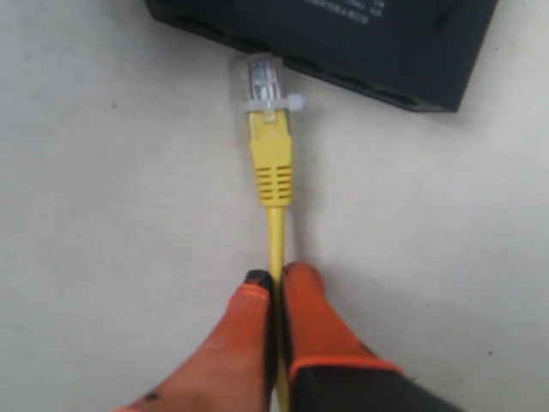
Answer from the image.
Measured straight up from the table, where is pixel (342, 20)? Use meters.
Its height is 0.022 metres.
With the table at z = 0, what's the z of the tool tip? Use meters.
I'd estimate 0.016 metres.
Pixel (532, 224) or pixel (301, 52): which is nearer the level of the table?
Pixel (532, 224) is lower.
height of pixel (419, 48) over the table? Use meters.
Its height is 0.022 metres.
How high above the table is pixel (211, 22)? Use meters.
Its height is 0.020 metres.
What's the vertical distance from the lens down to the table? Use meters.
It's 0.127 metres up.
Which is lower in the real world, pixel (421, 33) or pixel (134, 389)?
Pixel (134, 389) is lower.
